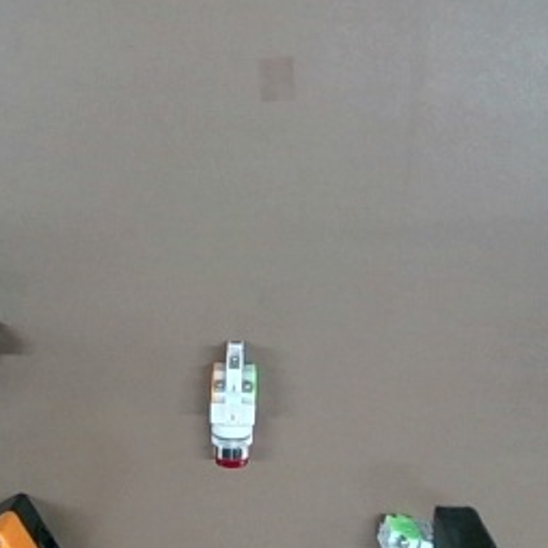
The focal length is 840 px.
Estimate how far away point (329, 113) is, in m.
0.57
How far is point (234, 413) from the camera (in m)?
0.56
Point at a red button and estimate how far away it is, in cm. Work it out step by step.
Location: (231, 404)
Endpoints: (234, 341), (234, 467)
Apparent size = 467 - 341 = 126 px
Actual size ≈ 8.5 cm
Depth = focal length · actual size / apparent size = 840 · 8.5 / 126 = 56.7 cm
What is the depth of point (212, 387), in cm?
56.9
